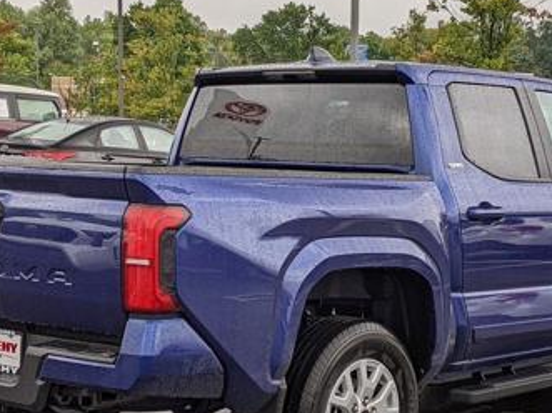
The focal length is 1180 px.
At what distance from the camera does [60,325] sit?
442cm

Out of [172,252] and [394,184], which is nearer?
[172,252]

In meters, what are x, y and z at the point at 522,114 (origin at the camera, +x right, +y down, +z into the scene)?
(1.25, -0.47, 5.94)

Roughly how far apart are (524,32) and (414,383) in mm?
23308

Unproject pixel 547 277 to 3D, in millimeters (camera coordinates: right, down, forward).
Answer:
(1336, 348, 5760)

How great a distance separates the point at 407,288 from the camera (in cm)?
520

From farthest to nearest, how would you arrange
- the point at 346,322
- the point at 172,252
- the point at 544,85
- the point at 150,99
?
the point at 150,99 → the point at 544,85 → the point at 346,322 → the point at 172,252

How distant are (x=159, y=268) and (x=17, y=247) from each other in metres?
0.66

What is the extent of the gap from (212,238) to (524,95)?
239 cm

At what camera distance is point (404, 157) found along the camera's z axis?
5410mm

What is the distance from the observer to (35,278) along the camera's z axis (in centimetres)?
442

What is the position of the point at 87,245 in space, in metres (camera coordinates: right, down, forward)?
(-0.67, 0.14, 4.26)

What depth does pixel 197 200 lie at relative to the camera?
4.23 metres

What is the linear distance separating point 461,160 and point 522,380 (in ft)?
3.72

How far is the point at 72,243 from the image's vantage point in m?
4.30

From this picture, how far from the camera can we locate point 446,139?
542 cm

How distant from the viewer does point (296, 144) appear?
577cm

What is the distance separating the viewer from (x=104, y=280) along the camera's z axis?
4216 millimetres

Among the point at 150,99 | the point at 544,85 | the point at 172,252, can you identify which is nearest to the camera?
the point at 172,252

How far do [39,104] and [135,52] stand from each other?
31.3 meters

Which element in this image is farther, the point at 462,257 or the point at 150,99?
the point at 150,99

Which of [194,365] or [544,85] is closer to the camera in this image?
[194,365]

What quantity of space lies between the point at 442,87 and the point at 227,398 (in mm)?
1961
